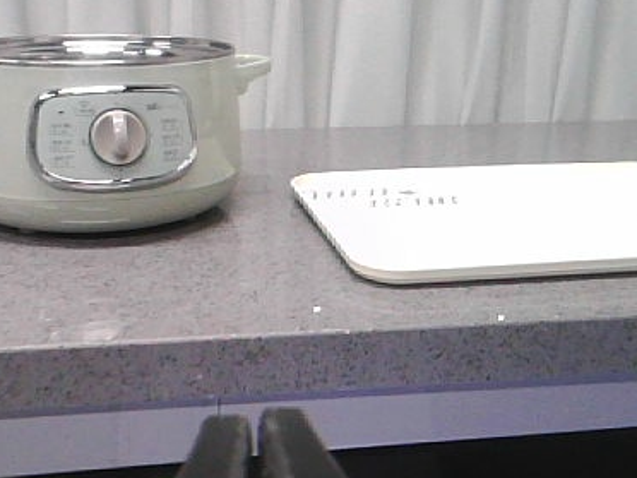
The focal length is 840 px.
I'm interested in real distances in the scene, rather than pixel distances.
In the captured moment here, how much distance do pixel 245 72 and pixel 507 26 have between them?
1.806ft

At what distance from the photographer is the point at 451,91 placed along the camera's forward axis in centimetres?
115.8

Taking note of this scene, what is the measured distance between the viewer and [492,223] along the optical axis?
0.70 m

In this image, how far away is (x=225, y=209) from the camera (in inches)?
28.79

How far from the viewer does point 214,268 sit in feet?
1.94

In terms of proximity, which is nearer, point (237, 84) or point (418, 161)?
point (237, 84)

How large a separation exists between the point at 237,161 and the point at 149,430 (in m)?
0.28

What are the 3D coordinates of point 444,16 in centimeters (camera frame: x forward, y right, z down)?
(112.4, 16.1, -28.8)

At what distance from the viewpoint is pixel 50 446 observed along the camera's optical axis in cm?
48.8

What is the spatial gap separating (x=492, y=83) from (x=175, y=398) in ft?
2.60

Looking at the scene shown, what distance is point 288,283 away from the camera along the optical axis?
1.860 ft

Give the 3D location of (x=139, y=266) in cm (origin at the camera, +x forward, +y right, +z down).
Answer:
(59.0, -12.6, 2.0)

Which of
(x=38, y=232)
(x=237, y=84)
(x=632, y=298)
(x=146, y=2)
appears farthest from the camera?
(x=146, y=2)

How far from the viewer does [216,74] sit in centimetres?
65.5

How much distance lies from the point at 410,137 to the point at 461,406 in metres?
0.56

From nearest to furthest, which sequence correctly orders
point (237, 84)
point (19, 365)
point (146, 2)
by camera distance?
point (19, 365), point (237, 84), point (146, 2)

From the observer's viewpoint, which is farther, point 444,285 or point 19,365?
point 444,285

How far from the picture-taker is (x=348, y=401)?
0.52 m

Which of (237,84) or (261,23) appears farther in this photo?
(261,23)

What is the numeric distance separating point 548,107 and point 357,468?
2.550ft

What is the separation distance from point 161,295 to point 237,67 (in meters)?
0.24

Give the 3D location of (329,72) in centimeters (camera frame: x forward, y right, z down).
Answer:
(111.3, 1.4, -21.6)

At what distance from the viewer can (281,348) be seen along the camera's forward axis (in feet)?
1.62
